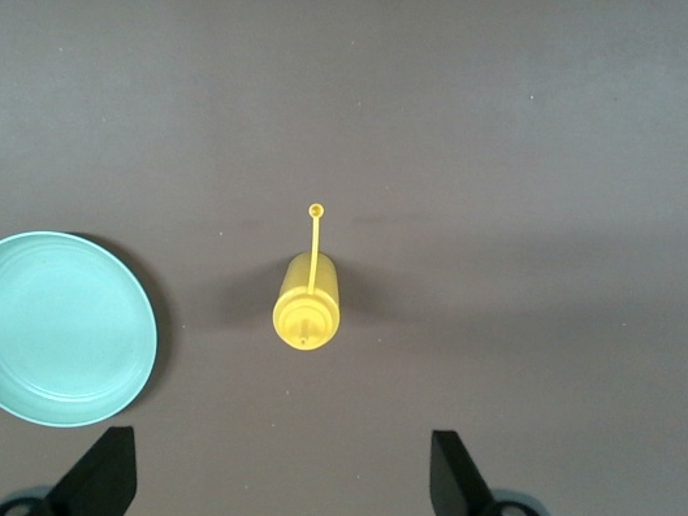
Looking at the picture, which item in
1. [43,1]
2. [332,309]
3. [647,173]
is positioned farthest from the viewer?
[647,173]

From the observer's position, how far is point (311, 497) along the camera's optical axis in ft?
1.776

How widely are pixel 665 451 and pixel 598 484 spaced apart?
3.02 inches

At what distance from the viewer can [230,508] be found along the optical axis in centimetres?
54.1

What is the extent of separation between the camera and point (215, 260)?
1.596ft

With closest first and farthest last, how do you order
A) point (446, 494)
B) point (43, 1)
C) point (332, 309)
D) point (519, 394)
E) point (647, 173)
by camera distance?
point (446, 494) < point (332, 309) < point (43, 1) < point (647, 173) < point (519, 394)

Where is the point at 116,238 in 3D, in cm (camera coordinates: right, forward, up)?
(-22.2, 47.8, 1.9)

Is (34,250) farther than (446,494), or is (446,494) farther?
(34,250)

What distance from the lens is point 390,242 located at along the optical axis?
48.9 centimetres

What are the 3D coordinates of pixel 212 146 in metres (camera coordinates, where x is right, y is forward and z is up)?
(-0.123, 0.465, 0.105)

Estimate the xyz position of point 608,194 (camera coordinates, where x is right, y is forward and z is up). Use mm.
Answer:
(251, 488, 61)

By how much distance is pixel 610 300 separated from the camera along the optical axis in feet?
1.671

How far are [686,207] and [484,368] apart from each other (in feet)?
0.809

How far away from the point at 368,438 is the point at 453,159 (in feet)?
0.976

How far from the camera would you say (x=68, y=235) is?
0.449 meters

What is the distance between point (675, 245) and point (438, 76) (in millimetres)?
284

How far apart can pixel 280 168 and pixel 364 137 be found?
84 mm

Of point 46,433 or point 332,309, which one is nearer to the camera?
point 332,309

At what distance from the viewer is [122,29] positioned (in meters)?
0.443

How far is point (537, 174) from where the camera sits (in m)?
0.482

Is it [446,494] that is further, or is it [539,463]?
[539,463]

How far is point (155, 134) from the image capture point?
0.461m

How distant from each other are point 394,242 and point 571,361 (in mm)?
221
